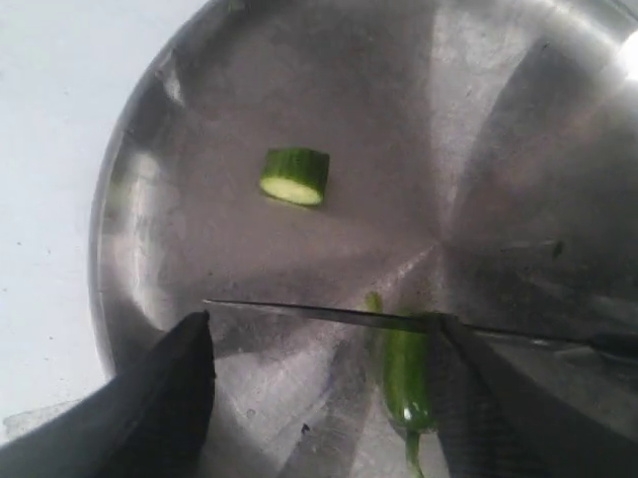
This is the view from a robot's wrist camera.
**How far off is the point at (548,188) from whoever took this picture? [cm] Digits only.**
18.5

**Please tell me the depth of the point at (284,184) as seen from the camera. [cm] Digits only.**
15.5

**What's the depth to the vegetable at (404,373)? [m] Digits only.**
0.163

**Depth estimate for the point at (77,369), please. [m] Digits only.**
0.178

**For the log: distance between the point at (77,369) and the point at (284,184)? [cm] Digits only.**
10.0

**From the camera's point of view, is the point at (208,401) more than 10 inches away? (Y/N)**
N.

